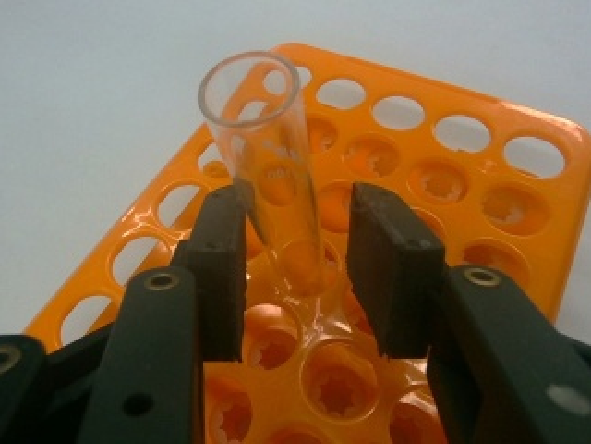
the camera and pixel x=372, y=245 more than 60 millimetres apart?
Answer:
yep
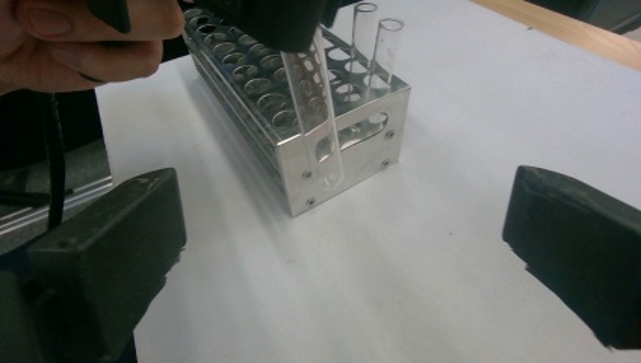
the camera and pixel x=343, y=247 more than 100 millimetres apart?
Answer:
yep
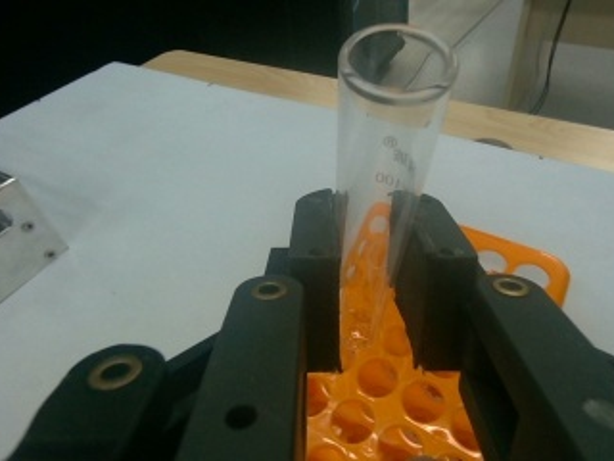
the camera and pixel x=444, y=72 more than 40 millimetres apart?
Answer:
yep
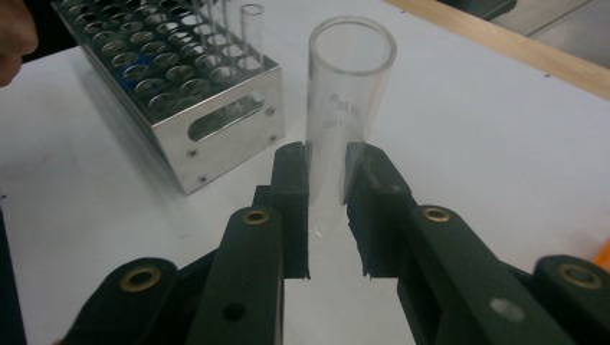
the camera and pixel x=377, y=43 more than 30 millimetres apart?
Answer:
yep
